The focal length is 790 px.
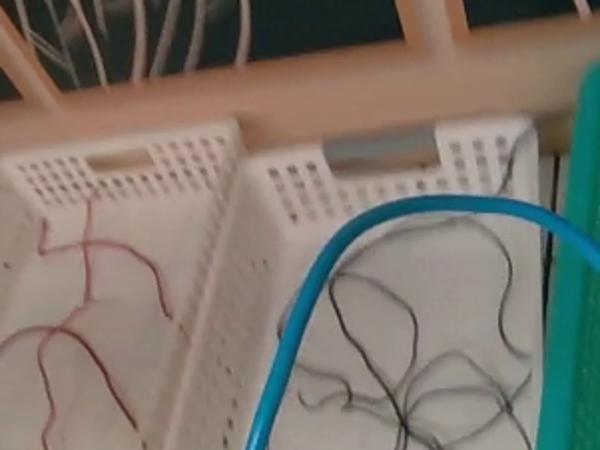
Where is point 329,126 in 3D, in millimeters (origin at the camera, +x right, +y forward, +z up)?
(23, 648, 78)

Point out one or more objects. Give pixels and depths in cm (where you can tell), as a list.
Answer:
- teal basket (565, 407): 36.9 cm
- blue cable (381, 216)

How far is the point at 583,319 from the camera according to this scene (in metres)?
0.403

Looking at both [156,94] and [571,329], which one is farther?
[156,94]

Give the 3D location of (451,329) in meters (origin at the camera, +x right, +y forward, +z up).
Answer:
(0.100, 0.535, -0.071)

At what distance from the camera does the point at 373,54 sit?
58.9 centimetres

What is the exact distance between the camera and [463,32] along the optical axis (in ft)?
1.837

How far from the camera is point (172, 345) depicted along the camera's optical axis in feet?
1.639

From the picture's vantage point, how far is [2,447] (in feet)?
1.937

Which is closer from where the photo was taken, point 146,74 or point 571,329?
point 571,329

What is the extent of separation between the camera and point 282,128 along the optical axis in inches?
26.02

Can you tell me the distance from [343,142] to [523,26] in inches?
5.44

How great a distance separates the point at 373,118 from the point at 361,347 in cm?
18.9

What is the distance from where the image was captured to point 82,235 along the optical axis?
724mm

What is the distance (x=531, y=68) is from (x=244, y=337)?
10.68 inches

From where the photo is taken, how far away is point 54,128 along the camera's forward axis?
0.728 metres

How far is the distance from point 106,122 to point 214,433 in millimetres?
324

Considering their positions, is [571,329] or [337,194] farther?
[337,194]
